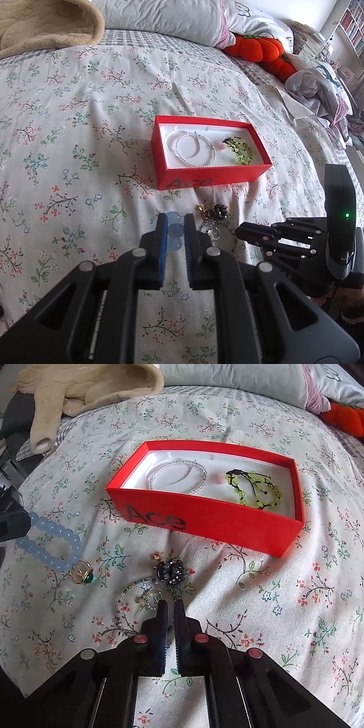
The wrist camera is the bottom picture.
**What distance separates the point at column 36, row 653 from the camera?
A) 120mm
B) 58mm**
A

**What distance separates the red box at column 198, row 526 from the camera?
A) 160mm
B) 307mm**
A

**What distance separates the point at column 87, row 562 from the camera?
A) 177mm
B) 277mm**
A

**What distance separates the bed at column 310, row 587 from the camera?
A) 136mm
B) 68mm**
A

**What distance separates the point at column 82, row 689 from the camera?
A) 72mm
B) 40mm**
B

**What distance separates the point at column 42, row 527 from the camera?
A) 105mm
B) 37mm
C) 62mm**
A

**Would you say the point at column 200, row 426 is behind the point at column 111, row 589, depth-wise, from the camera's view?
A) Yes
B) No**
A

